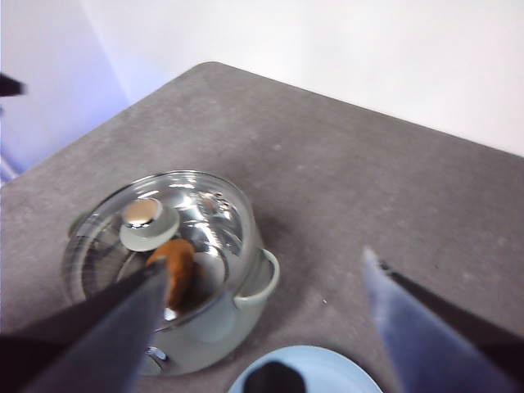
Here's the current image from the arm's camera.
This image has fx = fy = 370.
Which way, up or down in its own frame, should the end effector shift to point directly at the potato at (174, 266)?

down

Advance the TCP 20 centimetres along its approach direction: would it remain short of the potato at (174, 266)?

yes

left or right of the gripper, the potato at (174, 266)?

left

